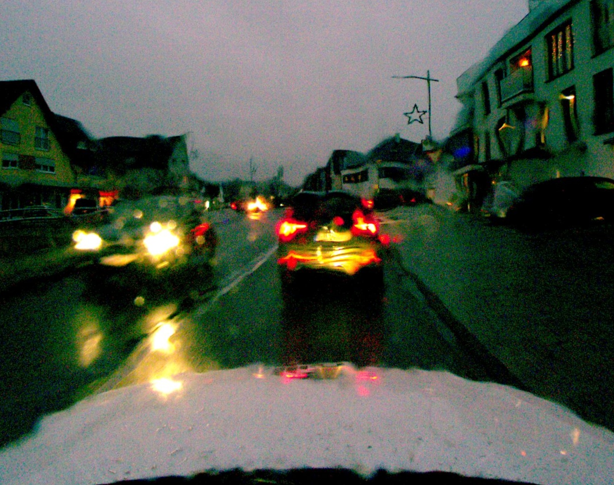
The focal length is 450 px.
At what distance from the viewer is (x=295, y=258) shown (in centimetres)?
735

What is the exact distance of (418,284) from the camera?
7.64 metres

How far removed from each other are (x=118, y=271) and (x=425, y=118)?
2193cm

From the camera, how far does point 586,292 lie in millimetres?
6446

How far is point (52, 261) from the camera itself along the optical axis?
9.99 m

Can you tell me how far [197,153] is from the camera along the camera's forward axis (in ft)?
147

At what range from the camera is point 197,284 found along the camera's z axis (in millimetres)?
8144

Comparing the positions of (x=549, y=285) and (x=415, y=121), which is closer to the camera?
(x=549, y=285)

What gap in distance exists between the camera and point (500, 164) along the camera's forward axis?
24.4 metres

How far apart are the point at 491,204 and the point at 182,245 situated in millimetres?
12844

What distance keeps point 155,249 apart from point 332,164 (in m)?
3.60

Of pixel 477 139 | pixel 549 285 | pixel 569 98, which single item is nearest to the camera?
pixel 549 285

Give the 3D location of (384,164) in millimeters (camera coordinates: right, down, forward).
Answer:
(12604, -12660, 72125)

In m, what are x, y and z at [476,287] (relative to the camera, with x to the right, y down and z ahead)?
(2.69, 0.68, 7.25)

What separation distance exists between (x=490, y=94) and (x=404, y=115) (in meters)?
7.30

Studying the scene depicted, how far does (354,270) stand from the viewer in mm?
7336

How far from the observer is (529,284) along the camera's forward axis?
717 cm

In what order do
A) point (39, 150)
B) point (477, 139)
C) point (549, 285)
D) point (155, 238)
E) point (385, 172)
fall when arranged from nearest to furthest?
point (549, 285) → point (155, 238) → point (477, 139) → point (39, 150) → point (385, 172)

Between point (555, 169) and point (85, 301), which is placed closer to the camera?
point (85, 301)

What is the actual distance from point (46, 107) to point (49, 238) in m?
36.5

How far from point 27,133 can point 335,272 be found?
4116 cm

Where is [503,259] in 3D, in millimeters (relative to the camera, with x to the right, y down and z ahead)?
(4044, 325, 9374)
